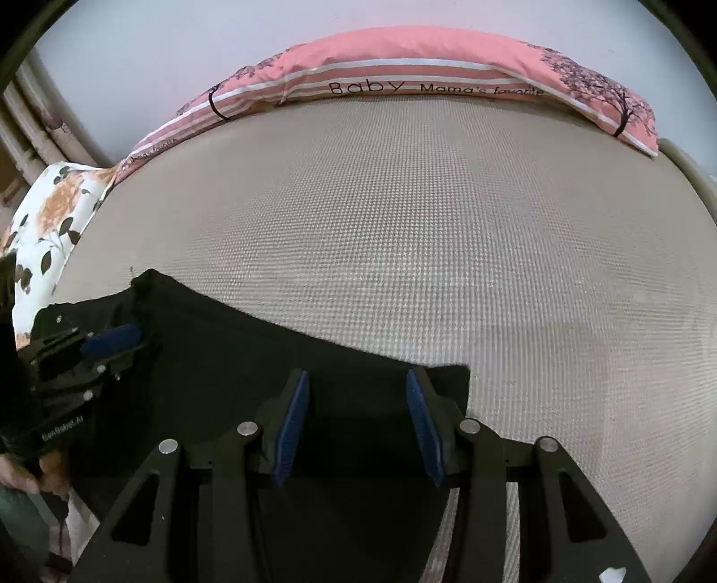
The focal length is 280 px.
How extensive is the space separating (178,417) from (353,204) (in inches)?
7.46

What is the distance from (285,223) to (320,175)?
0.06m

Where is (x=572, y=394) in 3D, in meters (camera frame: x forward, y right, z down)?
(0.108, 0.116, 0.048)

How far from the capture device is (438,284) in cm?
15.2

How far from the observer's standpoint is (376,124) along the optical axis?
23.8 cm

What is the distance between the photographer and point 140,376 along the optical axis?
156mm

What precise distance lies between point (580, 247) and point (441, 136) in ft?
0.51

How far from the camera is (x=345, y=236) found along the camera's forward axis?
0.18m

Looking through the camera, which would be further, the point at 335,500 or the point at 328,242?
the point at 328,242

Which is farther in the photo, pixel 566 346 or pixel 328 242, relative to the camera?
pixel 328 242

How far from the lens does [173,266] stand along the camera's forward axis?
212 mm

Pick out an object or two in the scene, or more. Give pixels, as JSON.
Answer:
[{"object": "grey-green sleeve", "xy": [20, 523]}]

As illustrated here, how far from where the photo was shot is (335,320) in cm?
15.6

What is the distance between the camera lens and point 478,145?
0.20 meters

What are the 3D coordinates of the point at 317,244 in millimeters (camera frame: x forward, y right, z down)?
(182, -26, -41)

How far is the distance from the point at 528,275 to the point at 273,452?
0.520ft

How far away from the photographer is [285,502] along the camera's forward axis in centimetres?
10.7

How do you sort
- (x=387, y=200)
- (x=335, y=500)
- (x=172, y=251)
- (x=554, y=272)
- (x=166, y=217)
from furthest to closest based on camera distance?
(x=166, y=217), (x=172, y=251), (x=387, y=200), (x=554, y=272), (x=335, y=500)
